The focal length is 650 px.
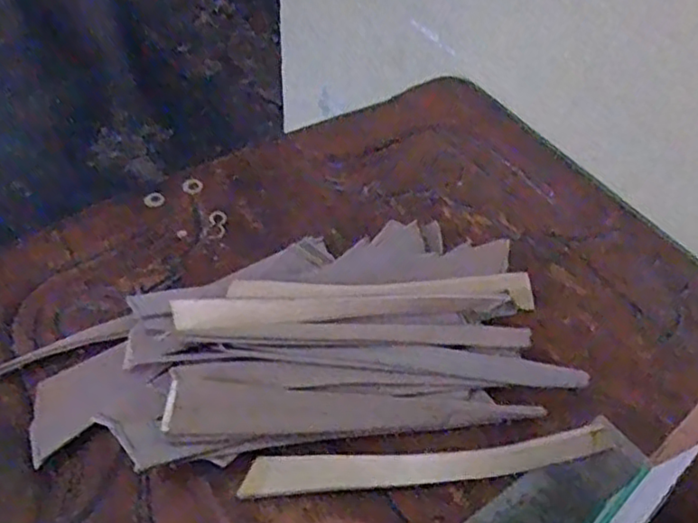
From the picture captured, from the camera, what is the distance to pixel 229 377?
1.086 feet

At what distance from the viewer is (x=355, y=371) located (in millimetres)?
349

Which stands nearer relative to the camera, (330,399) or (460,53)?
(330,399)

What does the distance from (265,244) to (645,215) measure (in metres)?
0.271

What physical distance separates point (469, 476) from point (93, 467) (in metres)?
0.187

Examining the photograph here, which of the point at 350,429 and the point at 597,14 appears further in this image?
the point at 597,14

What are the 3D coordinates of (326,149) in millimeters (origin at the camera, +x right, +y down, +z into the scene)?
(-17, -86, 496)

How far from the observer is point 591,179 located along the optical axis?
0.494 meters

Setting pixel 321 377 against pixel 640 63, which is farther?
pixel 640 63

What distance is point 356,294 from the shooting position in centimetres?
37.6

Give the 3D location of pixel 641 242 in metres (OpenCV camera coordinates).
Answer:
(0.205, -0.014, 0.455)

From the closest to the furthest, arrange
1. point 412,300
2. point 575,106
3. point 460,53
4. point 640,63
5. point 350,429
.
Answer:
point 350,429 → point 412,300 → point 640,63 → point 575,106 → point 460,53

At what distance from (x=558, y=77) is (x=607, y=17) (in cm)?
6.3

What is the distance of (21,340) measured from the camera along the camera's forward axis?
373 mm

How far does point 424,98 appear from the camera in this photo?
0.552 meters

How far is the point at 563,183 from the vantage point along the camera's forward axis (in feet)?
1.607

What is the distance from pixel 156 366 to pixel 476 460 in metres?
0.174

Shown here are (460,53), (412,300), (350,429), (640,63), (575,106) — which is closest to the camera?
(350,429)

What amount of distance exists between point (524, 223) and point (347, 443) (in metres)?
0.214

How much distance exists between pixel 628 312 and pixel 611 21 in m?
0.200

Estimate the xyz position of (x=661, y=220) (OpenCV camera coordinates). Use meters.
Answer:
(0.220, -0.029, 0.458)

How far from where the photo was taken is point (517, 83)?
1.779 feet

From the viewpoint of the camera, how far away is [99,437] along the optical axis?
33.3 centimetres
